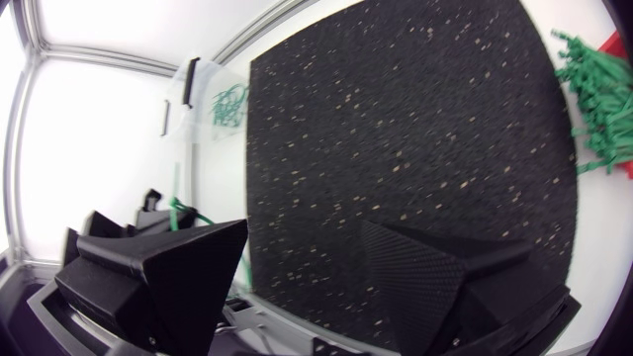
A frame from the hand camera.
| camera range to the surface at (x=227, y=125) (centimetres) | 51.8 |
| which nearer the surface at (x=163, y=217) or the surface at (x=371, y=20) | surface at (x=163, y=217) |
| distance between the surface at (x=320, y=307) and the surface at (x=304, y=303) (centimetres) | 4.1 |
